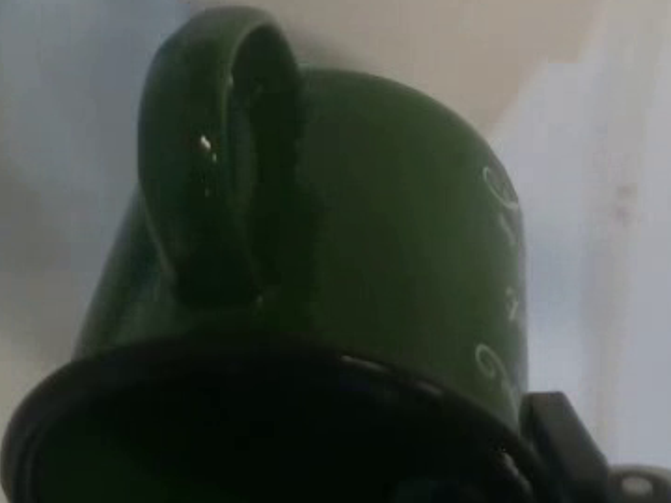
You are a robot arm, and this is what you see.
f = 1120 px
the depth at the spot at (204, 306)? Depth: 14.2 centimetres.
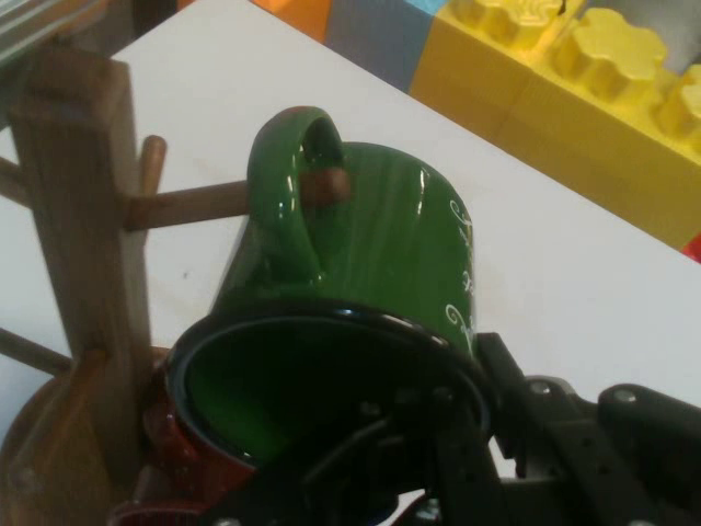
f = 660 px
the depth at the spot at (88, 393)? Depth: 21.4 centimetres.
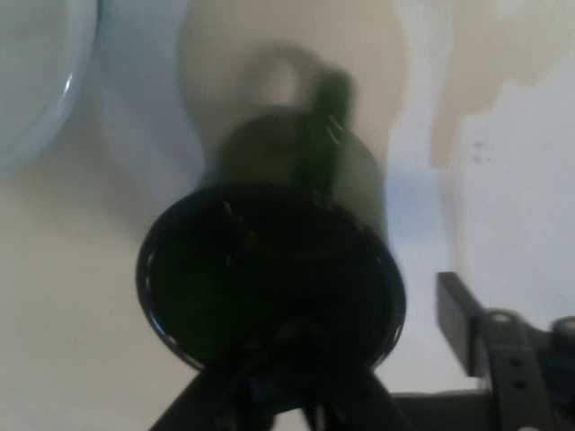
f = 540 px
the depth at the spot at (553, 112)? Depth: 19.7 centimetres.
